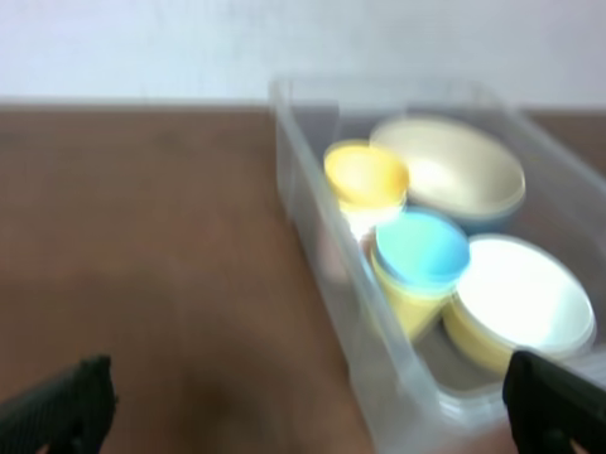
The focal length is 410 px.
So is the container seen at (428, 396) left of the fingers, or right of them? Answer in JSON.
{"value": "right"}
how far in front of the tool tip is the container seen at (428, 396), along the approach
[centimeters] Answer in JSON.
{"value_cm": 7.7}
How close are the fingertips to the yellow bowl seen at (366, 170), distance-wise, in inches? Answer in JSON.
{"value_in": 11.1}
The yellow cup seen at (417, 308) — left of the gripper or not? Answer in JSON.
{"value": false}
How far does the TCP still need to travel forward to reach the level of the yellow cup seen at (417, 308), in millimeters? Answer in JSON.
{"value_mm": 178}
